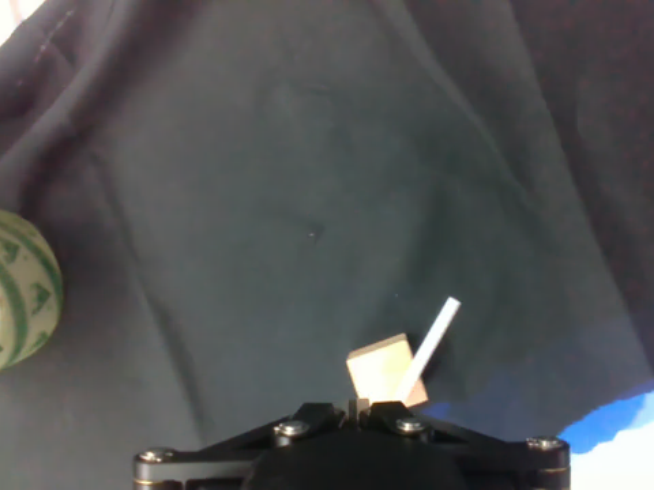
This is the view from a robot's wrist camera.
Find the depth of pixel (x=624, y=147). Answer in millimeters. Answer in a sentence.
Pixel (x=624, y=147) has a depth from the camera of 304 mm.

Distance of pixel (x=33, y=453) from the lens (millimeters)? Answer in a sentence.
From the viewpoint of this photo, pixel (x=33, y=453) is 334 mm away.

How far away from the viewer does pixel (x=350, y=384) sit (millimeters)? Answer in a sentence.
Along the camera's viewing axis, pixel (x=350, y=384) is 315 mm out.

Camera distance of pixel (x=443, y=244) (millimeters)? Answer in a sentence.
The camera is separated from pixel (x=443, y=244) by 313 mm.

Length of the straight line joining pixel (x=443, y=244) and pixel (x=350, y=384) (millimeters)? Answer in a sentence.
Measured point to point, pixel (x=443, y=244) and pixel (x=350, y=384) are 86 mm apart.

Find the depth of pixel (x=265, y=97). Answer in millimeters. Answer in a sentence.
From the lens, pixel (x=265, y=97) is about 328 mm away.

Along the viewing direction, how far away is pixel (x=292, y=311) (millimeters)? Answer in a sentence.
Pixel (x=292, y=311) sits 321 mm from the camera.

